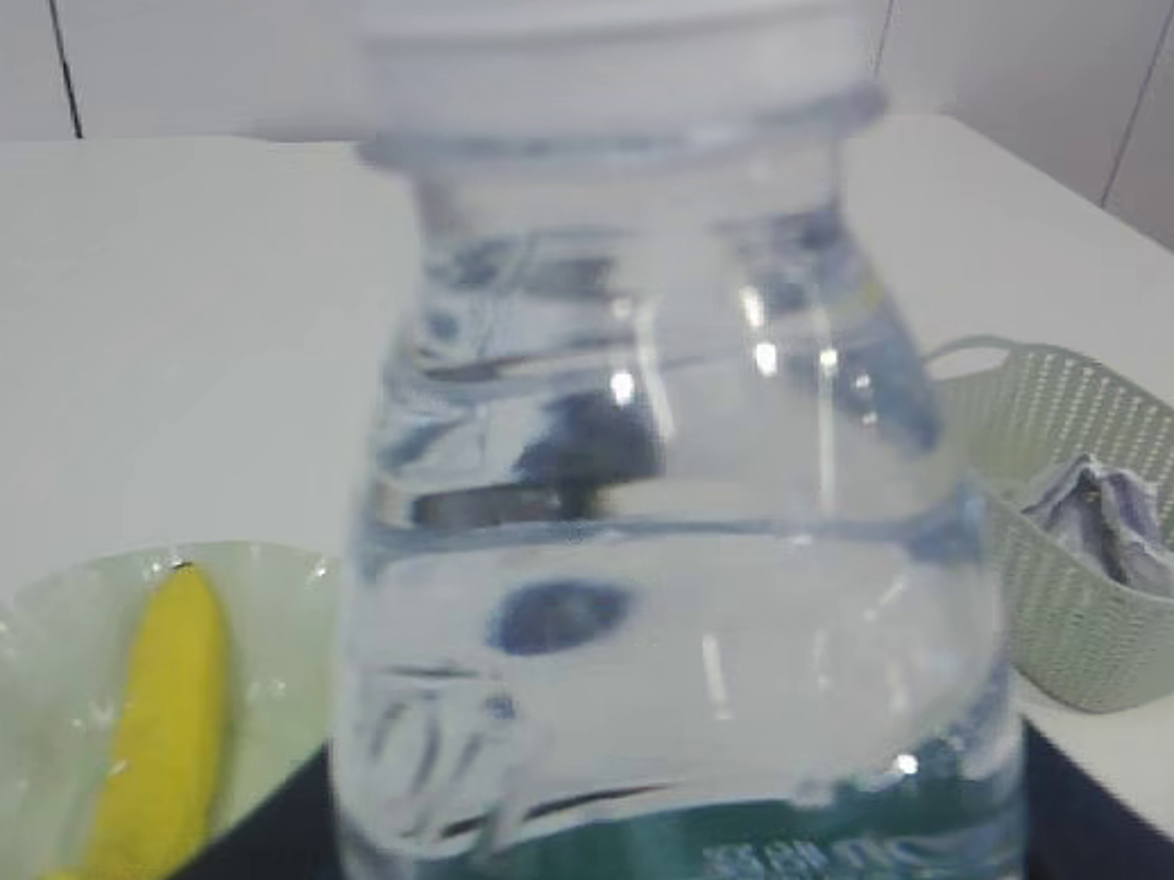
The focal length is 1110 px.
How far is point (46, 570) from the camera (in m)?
0.56
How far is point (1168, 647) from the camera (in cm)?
51.4
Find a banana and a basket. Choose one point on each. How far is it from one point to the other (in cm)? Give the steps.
Banana: pixel (150, 817), depth ≈ 39.5 cm
Basket: pixel (1102, 645), depth ≈ 51.6 cm
Gap across the image ≈ 38.3 cm
Depth gap = 51.6 - 39.5 = 12.1 cm
Total distance = √(gap across the image² + depth gap²) = √(38.3² + 12.1²) = 40.2 cm
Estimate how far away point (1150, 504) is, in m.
0.58
